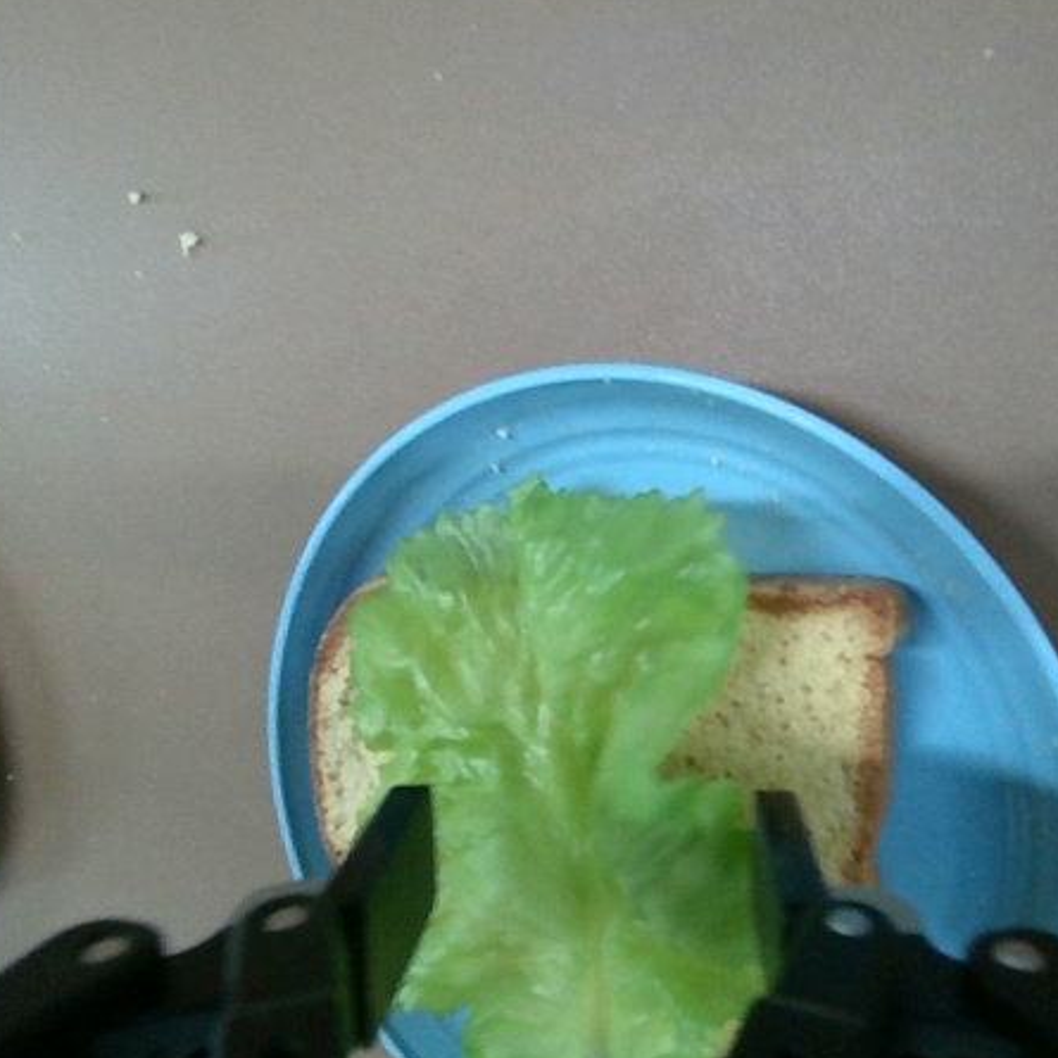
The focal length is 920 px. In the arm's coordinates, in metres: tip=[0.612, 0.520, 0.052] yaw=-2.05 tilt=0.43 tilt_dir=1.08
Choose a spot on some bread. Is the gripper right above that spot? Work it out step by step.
Bread: at (807, 690)
Where the gripper would land: (640, 797)
Error right in the picture ≈ 0.030 m
Error up in the picture ≈ 0.021 m
Picture right, in the arm's axes = (cos(yaw), sin(yaw)) = (cos(-2.05), sin(-2.05)) = (-0.461, -0.887)
Picture up, in the arm's axes = (-sin(yaw), cos(yaw)) = (0.887, -0.461)
Move = error right × picture right + error up × picture up = 0.030 × (-0.461, -0.887) + 0.021 × (0.887, -0.461) = (0.005, -0.036) m
Goal = tip + move = (0.612, 0.520) + (0.005, -0.036) = (0.617, 0.484) m
Length of the move = √(0.005² + (-0.036)²) = 0.036 m
Lined up (within 0.02 m)? 0.036 ≥ 0.02, so no
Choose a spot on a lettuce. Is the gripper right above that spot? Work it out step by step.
Lettuce: at (559, 690)
Where the gripper would land: (640, 797)
Error right in the picture ≈ -0.017 m
Error up in the picture ≈ 0.020 m
Picture right, in the arm's axes = (cos(yaw), sin(yaw)) = (cos(-2.05), sin(-2.05)) = (-0.461, -0.887)
Picture up, in the arm's axes = (-sin(yaw), cos(yaw)) = (0.887, -0.461)
Move = error right × picture right + error up × picture up = -0.017 × (-0.461, -0.887) + 0.020 × (0.887, -0.461) = (0.026, 0.006) m
Goal = tip + move = (0.612, 0.520) + (0.026, 0.006) = (0.638, 0.526) m
Length of the move = √(0.026² + 0.006²) = 0.027 m
Lined up (within 0.02 m)? 0.027 ≥ 0.02, so no
